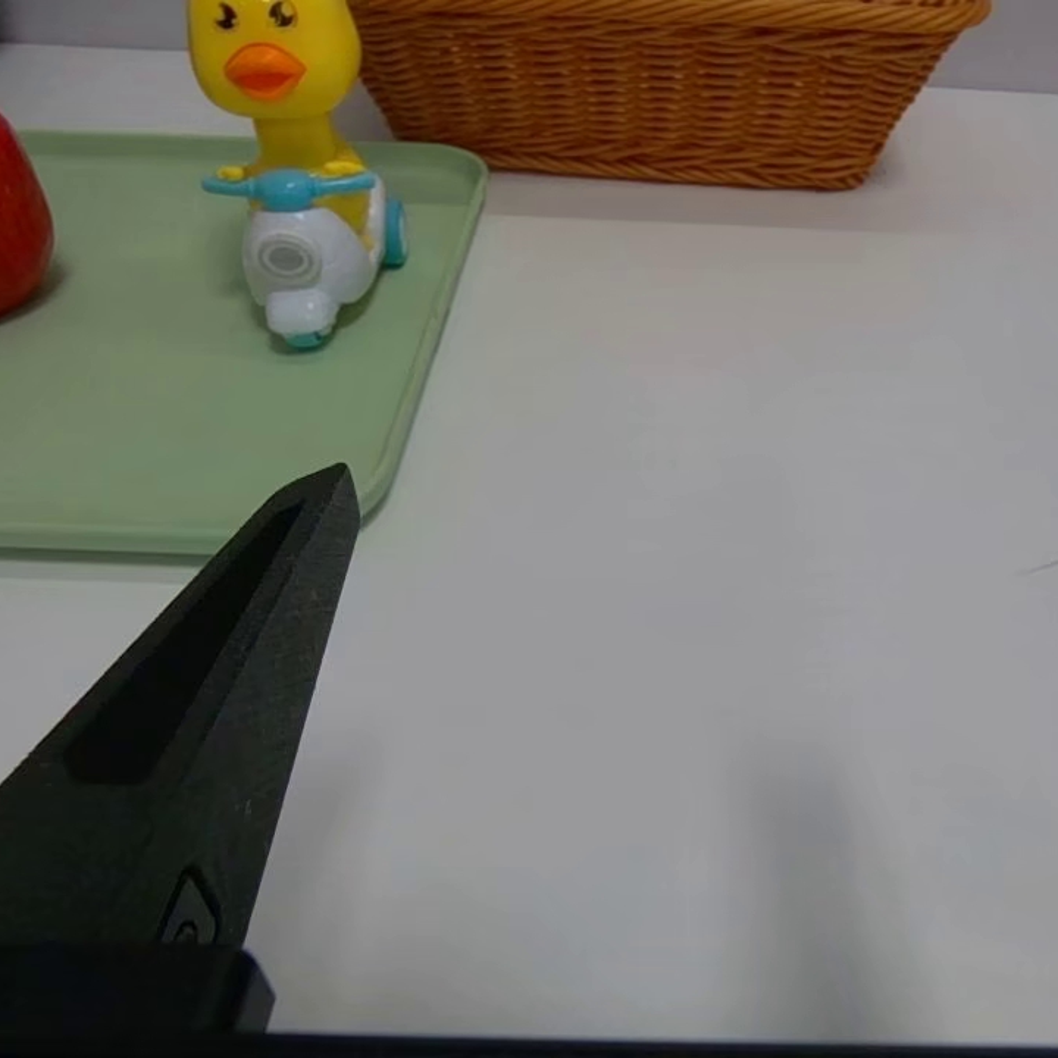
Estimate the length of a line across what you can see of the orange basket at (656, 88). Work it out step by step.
True size ≈ 24.1 cm
Edges: (371, 95), (916, 95)
Apparent size = 916 − 371 = 545 px
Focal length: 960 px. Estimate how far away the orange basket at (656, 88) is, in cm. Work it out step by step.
Depth = focal length × true size / apparent size = 960 × 24.1 / 545 = 42.5 cm
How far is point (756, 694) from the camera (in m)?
0.23
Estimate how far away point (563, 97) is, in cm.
41.7
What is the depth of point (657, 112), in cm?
41.9
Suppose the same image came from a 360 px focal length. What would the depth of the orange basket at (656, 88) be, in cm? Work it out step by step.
Depth = focal length × true size / apparent size = 360 × 24.1 / 545 = 15.9 cm
